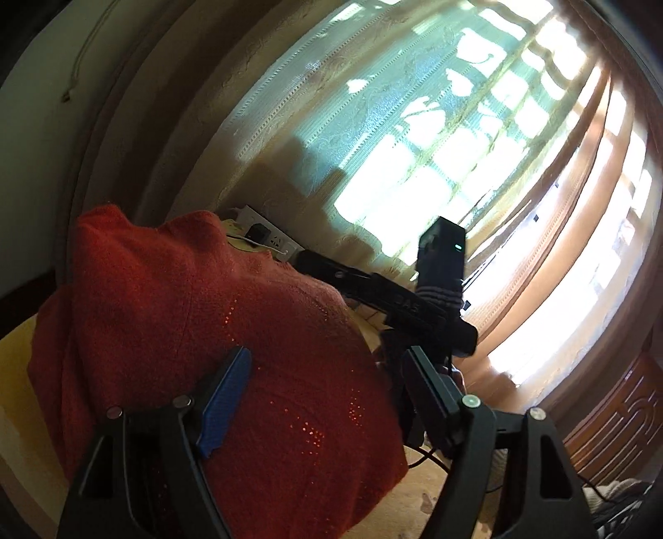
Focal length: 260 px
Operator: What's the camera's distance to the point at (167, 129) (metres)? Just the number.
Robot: 0.490
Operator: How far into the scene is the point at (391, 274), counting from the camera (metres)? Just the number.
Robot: 0.698
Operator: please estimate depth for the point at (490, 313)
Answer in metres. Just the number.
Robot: 0.623
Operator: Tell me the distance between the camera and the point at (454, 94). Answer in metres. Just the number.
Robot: 0.465
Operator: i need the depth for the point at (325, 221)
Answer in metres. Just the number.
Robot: 0.681
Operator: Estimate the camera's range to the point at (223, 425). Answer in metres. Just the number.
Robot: 0.073
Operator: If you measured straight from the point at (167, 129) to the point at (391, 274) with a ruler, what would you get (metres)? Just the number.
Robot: 0.746
